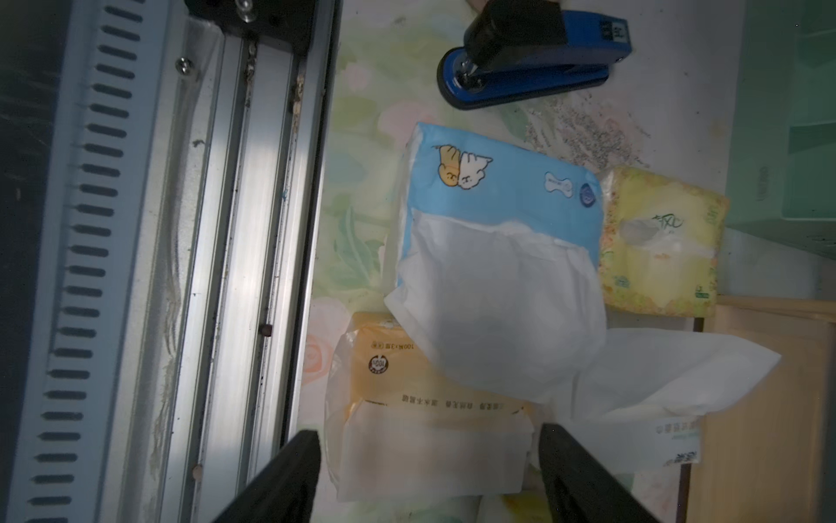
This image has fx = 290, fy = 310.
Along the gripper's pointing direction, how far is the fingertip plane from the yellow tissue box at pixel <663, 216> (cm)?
Around 15.8 cm forward.
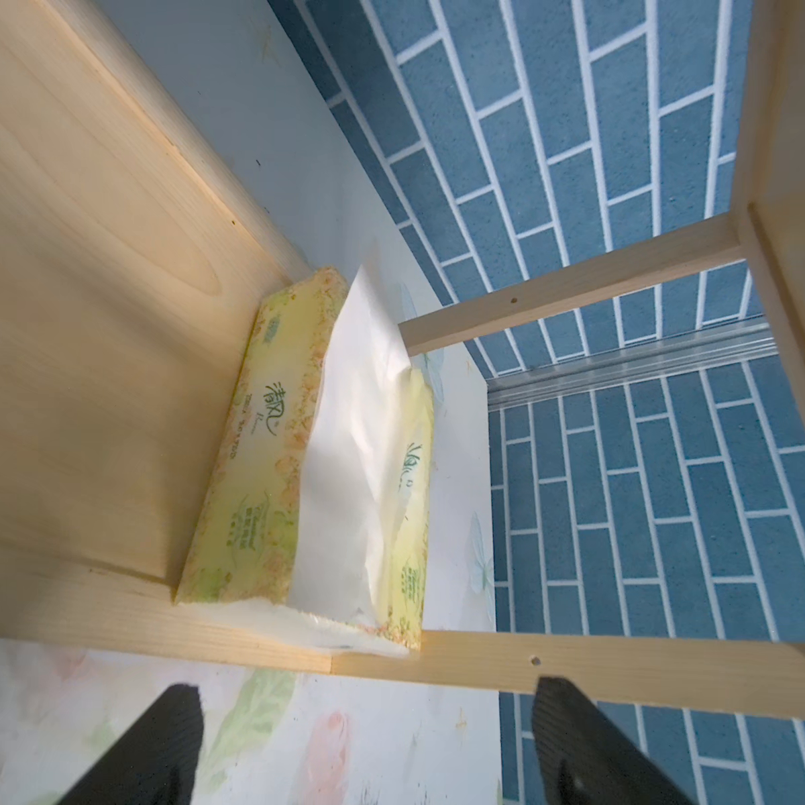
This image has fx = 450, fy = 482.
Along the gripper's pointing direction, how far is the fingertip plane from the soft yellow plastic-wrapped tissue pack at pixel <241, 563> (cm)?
Around 4.2 cm forward.
